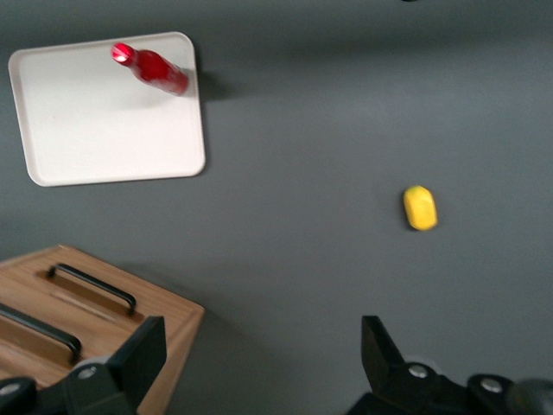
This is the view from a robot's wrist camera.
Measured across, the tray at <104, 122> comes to 27 centimetres.
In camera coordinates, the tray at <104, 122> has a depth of 66 centimetres.
